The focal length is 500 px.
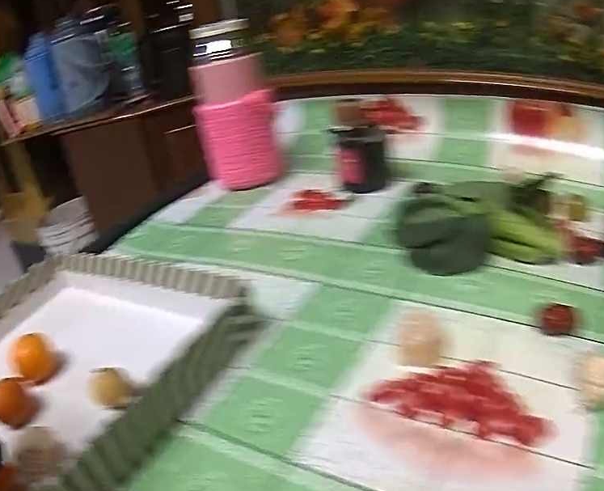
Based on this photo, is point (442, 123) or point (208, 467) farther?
point (442, 123)

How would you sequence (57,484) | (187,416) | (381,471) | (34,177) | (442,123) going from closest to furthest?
(57,484), (381,471), (187,416), (442,123), (34,177)

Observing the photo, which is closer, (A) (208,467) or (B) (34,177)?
(A) (208,467)

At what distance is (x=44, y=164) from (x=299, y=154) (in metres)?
1.768

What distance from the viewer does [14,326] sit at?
372mm

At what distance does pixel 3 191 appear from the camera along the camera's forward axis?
2118mm

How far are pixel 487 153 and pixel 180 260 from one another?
34.6 centimetres

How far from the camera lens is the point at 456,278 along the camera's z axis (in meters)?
0.334

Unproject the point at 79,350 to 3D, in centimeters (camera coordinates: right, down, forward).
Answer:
(-16.0, 6.8, 32.7)

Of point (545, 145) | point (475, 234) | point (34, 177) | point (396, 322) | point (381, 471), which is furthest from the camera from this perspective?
point (34, 177)

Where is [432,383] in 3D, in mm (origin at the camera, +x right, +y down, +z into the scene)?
(70, 71, 249)

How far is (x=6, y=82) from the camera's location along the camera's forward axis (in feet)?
5.505

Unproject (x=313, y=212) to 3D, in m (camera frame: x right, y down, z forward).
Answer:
(0.010, -0.031, 0.464)

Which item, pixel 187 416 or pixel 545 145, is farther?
pixel 545 145

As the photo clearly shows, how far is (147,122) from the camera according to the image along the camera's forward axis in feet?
4.830

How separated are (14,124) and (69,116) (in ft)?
1.358

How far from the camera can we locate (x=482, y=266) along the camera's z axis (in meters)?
0.338

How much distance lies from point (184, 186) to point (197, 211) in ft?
0.230

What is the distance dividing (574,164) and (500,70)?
2.655 feet

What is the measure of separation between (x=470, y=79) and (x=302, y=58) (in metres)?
0.489

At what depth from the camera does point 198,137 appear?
154.7cm

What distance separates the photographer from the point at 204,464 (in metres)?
0.224

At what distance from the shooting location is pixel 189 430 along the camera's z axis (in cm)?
24.6
